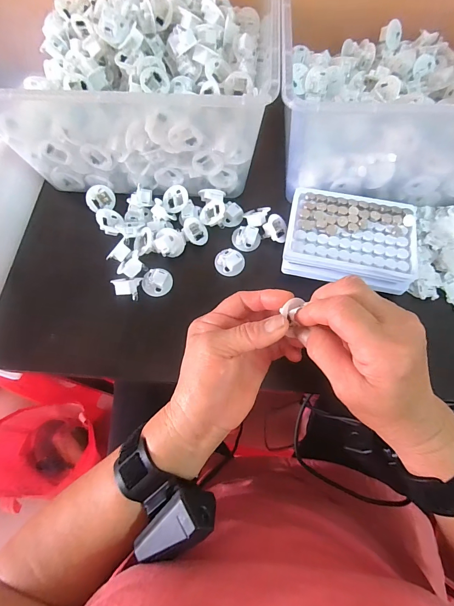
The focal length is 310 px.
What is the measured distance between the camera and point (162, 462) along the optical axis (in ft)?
0.82

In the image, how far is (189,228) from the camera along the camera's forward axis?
358mm

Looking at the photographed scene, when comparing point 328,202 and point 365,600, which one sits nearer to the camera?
point 365,600

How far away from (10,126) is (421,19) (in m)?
0.57

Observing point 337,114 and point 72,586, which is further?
point 337,114

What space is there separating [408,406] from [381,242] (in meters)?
0.18

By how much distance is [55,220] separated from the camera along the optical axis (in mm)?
393

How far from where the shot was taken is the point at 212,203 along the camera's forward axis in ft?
1.23

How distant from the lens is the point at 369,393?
20.2cm

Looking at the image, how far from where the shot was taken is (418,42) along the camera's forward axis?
428 mm

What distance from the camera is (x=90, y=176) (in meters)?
0.38

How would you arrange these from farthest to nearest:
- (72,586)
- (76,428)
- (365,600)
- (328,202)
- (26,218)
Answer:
(76,428) → (26,218) → (328,202) → (72,586) → (365,600)

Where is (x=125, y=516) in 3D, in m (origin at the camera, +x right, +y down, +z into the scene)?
(-0.083, 0.175, 0.256)

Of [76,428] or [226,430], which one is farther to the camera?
[76,428]

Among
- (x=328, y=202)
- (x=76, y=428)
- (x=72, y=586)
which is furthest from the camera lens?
(x=76, y=428)

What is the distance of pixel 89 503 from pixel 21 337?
17.8 centimetres

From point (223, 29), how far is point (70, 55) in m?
0.19

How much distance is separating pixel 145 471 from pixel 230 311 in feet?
0.48

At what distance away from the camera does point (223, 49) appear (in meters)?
0.38

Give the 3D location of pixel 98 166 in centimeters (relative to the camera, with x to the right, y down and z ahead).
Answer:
(-14.5, -15.5, 35.8)

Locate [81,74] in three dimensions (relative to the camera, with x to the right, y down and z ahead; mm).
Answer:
(-172, -270, 374)

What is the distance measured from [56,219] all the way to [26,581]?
0.36 metres

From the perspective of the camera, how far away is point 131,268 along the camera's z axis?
34.8 centimetres
